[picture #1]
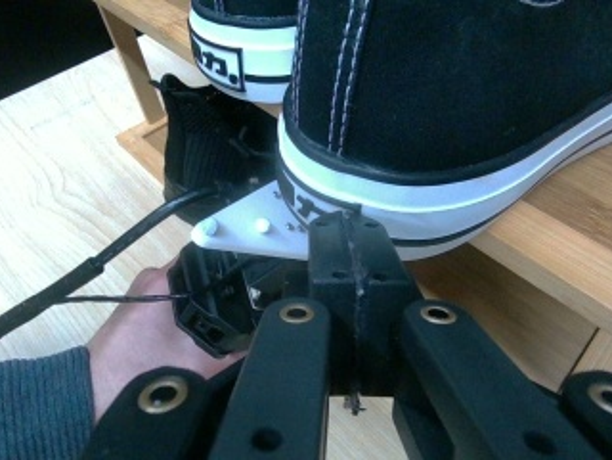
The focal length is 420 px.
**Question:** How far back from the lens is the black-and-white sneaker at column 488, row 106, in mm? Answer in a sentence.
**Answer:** From where the picture was taken, the black-and-white sneaker at column 488, row 106 is about 113 millimeters away.

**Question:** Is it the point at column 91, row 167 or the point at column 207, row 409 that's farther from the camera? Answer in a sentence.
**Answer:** Comparing the point at column 207, row 409 and the point at column 91, row 167, the more distant object is the point at column 91, row 167.

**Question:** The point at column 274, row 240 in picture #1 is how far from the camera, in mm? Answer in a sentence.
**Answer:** The range from the camera to the point at column 274, row 240 in picture #1 is 183 millimeters.

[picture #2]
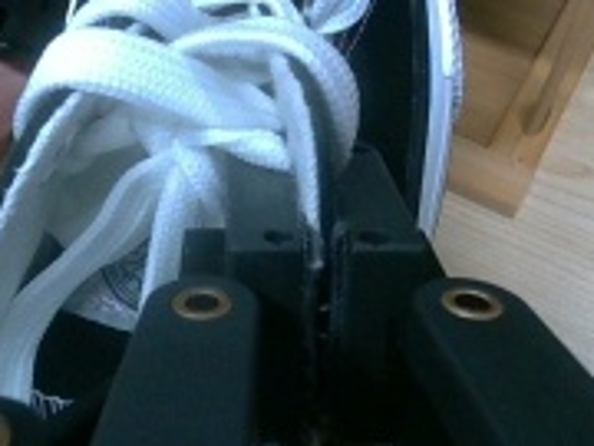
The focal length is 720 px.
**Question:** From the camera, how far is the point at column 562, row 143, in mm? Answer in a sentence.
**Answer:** In this image, the depth of the point at column 562, row 143 is roughly 311 millimeters.

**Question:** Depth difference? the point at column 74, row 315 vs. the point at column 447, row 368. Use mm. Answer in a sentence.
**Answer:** The depth offset of the point at column 74, row 315 relative to the point at column 447, row 368 is 61 millimeters.

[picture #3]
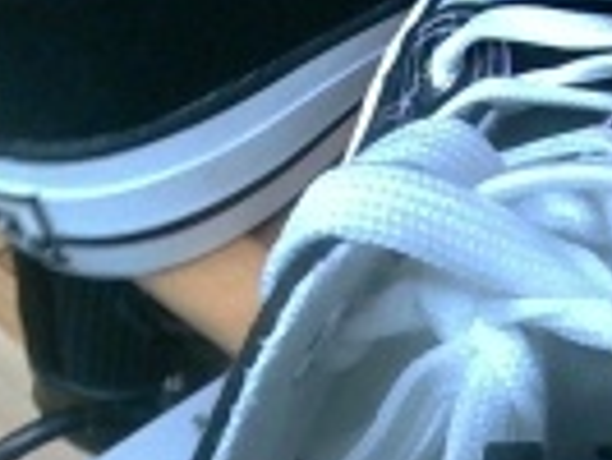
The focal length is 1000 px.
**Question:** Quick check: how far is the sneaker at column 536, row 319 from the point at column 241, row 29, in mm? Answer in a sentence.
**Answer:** A straight line from the sneaker at column 536, row 319 to the point at column 241, row 29 would be 119 millimeters long.

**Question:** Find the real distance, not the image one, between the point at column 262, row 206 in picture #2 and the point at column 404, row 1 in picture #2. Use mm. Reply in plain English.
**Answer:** Straight-line distance, the point at column 262, row 206 in picture #2 to the point at column 404, row 1 in picture #2: 62 millimeters.

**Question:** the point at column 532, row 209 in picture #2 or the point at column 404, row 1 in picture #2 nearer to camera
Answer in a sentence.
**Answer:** Checking the point at column 532, row 209 in picture #2 against the point at column 404, row 1 in picture #2, the one with less depth is the point at column 404, row 1 in picture #2.

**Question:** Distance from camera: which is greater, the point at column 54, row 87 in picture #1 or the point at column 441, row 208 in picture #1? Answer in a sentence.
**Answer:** Of the point at column 54, row 87 in picture #1 and the point at column 441, row 208 in picture #1, the one sitting further away is the point at column 54, row 87 in picture #1.

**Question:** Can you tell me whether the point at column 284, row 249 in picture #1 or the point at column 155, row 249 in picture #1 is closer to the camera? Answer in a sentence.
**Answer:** Of the point at column 284, row 249 in picture #1 and the point at column 155, row 249 in picture #1, the camera is closer to the point at column 284, row 249 in picture #1.

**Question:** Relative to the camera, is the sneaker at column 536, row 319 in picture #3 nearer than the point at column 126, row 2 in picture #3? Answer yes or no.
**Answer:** Yes.

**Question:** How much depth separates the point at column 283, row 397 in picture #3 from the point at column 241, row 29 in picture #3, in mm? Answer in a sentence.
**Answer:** Depth-wise, the point at column 241, row 29 in picture #3 exceeds the point at column 283, row 397 in picture #3 by 97 millimeters.

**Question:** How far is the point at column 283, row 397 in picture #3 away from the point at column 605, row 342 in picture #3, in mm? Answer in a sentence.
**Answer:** The distance separating the point at column 283, row 397 in picture #3 and the point at column 605, row 342 in picture #3 is roughly 35 millimeters.

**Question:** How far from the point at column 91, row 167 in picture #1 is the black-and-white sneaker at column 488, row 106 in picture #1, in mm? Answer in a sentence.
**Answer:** The distance of the black-and-white sneaker at column 488, row 106 in picture #1 from the point at column 91, row 167 in picture #1 is about 409 millimeters.

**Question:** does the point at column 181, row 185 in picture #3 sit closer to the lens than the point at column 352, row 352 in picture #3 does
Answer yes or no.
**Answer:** No.

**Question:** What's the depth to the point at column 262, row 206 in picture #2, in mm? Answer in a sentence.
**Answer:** Measured from the camera, the point at column 262, row 206 in picture #2 is 96 millimeters away.

